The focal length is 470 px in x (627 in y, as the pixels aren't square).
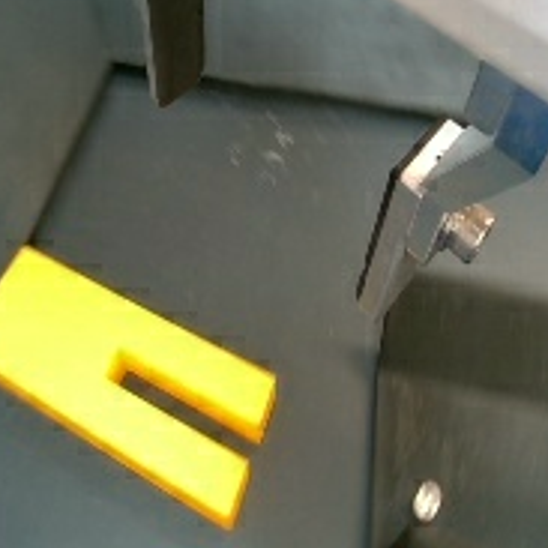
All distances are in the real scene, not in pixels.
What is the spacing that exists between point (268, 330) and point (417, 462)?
8.7cm

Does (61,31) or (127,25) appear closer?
(61,31)

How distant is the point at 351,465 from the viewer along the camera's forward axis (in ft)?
0.73

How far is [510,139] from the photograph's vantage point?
0.327 feet

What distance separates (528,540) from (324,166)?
0.18m

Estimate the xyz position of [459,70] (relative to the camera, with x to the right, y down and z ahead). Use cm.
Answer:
(12.0, -9.9, 31.2)

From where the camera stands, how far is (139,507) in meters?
0.21

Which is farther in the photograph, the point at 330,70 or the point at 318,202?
the point at 330,70

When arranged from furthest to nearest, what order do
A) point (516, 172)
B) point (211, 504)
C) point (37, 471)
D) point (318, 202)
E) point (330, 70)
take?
point (330, 70) → point (318, 202) → point (37, 471) → point (211, 504) → point (516, 172)

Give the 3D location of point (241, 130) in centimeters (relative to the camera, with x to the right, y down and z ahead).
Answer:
(-2.3, -7.4, 32.0)

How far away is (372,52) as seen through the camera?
31.6cm

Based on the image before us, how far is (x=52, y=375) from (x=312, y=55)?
0.22 metres

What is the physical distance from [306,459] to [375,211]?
0.12 metres

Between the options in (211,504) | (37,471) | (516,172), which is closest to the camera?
(516,172)

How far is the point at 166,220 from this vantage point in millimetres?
284

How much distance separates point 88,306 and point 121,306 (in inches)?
0.67

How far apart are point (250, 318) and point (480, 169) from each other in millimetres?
166

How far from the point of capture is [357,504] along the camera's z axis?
21.5 cm

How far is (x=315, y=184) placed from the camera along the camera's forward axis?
299 millimetres

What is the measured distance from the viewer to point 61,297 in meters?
0.23

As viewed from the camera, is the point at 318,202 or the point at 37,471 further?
the point at 318,202

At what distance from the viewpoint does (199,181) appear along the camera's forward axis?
0.30 m

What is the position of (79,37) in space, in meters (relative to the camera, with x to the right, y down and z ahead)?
(-0.136, -0.125, 0.316)
